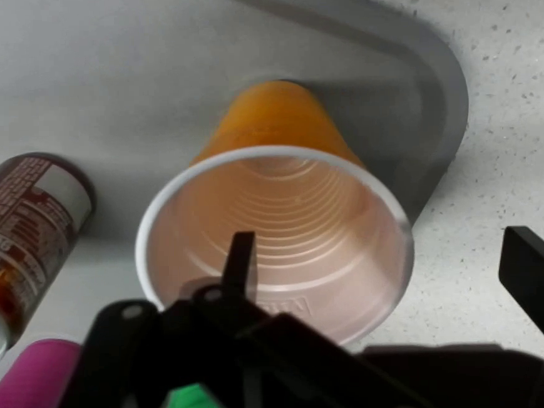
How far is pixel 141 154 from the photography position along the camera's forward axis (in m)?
0.264

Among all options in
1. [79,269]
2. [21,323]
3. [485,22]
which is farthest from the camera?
[79,269]

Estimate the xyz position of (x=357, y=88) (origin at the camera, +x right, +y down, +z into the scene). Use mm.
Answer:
(46, -62, 241)

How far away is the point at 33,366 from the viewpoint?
1.064ft

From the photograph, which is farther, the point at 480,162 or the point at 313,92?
the point at 480,162

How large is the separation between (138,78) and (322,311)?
5.96 inches

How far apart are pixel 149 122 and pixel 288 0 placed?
0.099 metres

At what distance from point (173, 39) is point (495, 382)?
0.207 m

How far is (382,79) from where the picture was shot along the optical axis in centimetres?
23.8

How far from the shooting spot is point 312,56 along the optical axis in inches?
9.15

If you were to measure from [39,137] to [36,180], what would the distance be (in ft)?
0.105

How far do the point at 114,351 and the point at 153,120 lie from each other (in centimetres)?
17.7

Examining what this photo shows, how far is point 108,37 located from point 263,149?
5.66 inches

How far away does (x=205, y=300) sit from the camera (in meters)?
0.111

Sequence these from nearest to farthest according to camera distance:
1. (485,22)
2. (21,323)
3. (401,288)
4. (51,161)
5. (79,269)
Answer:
(401,288) → (21,323) → (485,22) → (51,161) → (79,269)

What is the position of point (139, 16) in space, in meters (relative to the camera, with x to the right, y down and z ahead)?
(-0.064, -0.091, 0.224)

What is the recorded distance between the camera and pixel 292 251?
214 mm

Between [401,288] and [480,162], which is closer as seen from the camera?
[401,288]

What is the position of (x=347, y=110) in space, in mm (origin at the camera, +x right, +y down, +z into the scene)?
(41, -51, 247)

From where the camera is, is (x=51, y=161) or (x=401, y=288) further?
(x=51, y=161)

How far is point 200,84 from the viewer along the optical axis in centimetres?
24.2

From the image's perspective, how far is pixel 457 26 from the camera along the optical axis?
0.226m

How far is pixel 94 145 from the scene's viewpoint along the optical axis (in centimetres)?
26.1
